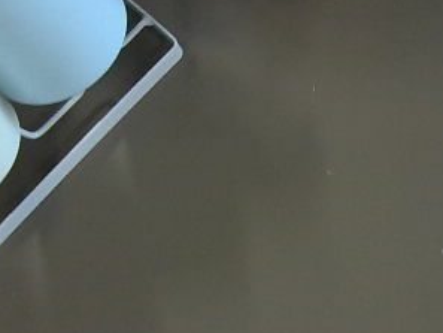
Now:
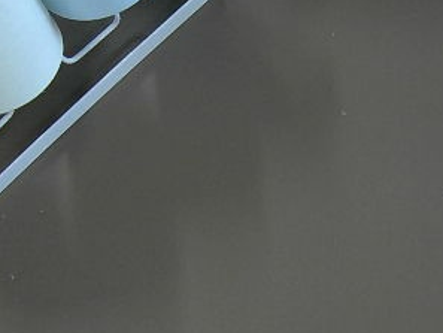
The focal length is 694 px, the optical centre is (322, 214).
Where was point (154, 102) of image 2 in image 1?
[127, 171]
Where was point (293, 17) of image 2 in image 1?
[268, 71]
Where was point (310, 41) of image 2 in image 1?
[289, 96]
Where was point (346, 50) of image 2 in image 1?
[327, 103]
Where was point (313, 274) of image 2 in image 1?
out of view
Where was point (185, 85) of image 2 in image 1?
[159, 152]
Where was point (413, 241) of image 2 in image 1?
[410, 304]
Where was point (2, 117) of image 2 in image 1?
out of view
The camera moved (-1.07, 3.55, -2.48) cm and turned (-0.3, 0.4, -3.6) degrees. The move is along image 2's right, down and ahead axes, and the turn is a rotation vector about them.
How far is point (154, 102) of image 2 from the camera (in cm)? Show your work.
Match in image 1: (127, 171)
Lens distortion: small
Corrected for the turn = (127, 171) rotated by (0.3, -0.4, 3.6) degrees = (125, 155)
Shift in y = 155 - 102 = 53 px
Pixels from centre = 155 - 214 = -59 px
Depth = (focal length * move down - pixels from centre * move ahead) / shift = (694 * 3.55 - (-59) * (-2.48)) / 53 = (2463.7 - 146.32) / 53 = 2317.38 / 53 = 43.7 cm
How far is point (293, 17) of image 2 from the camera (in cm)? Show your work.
Match in image 1: (268, 71)
Lens distortion: small
Corrected for the turn = (268, 71) rotated by (0.3, -0.4, 3.6) degrees = (272, 64)
Shift in y = 64 - 17 = 47 px
Pixels from centre = 64 - 214 = -150 px
Depth = (focal length * move down - pixels from centre * move ahead) / shift = (694 * 3.55 - (-150) * (-2.48)) / 47 = (2463.7 - 372) / 47 = 2091.7 / 47 = 44.5 cm
